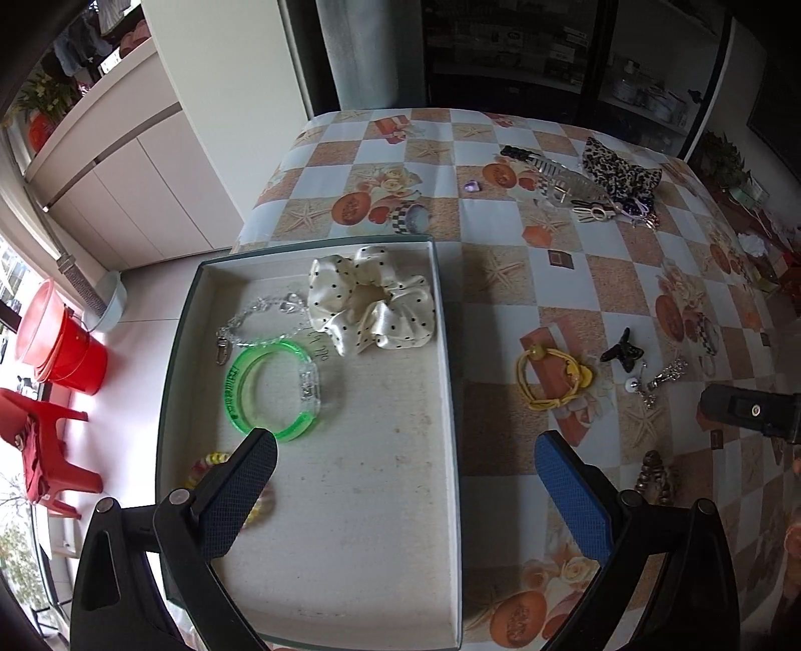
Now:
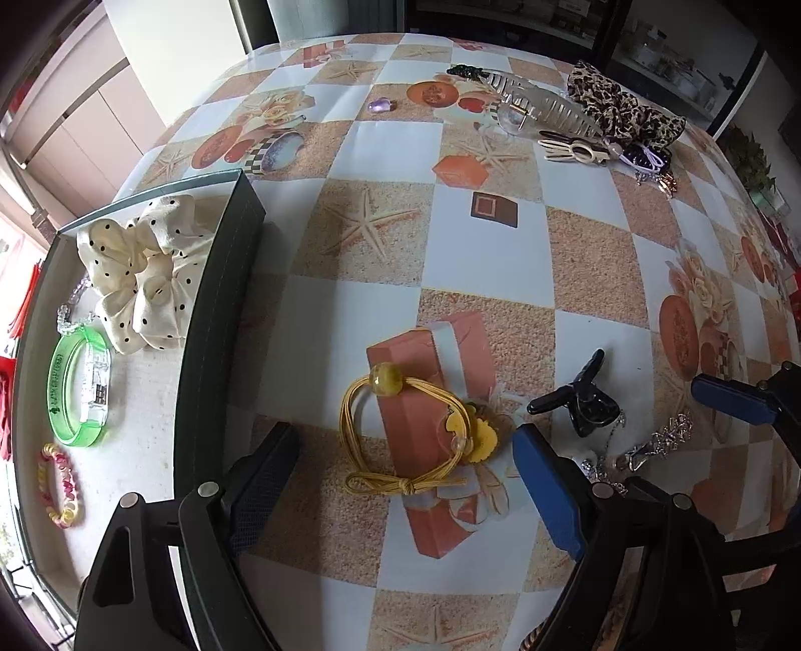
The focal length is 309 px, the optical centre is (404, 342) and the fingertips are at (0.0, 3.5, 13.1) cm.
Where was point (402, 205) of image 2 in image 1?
[514, 260]
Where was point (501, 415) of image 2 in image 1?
[588, 365]
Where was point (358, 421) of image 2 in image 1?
[525, 376]
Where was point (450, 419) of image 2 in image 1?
[568, 367]
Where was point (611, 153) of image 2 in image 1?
[615, 210]
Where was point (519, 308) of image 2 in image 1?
[584, 312]
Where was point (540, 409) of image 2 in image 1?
[605, 360]
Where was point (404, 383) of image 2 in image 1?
[545, 352]
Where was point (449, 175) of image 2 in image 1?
[532, 240]
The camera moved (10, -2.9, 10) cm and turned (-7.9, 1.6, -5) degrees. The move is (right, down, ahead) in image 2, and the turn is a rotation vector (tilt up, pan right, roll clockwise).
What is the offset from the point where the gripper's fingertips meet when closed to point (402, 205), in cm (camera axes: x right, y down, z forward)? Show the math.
Same point in image 1: (514, 260)
Lens distortion: too large to triangulate
Estimated depth ≈ 15.0 cm
Right of the camera ≈ -0.1 cm
Down from the camera ≈ -7.1 cm
Offset = (right, down, depth) − fingertips = (-0.1, -7.1, 15.0) − (0.0, 3.5, 13.1) = (-0.1, -10.6, 1.9) cm
Between the fingers? no
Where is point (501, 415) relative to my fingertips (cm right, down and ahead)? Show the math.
Same point in image 1: (588, 365)
Lens distortion: noticeable, but triangulation still works here
Corrected for the turn = (588, 365) rotated by (7.9, -1.6, 5) degrees = (575, 338)
Parallax in y = 338 − 415 = -77 px
Pixels from centre = 338 − 342 = -4 px
Depth = (focal length × move down − pixels from centre × move ahead) / parallax = (309 × (-2.9) − (-4) × 10) / (-77) = (-896.1 − (-40)) / (-77) = -856.1 / (-77) = 11.1 cm
Right of the camera ≈ 3.7 cm
Down from the camera ≈ 2.8 cm
Offset = (right, down, depth) − fingertips = (3.7, 2.8, 11.1) − (0.0, 3.5, 13.1) = (3.7, -0.7, -2.0) cm
Between the fingers? maybe
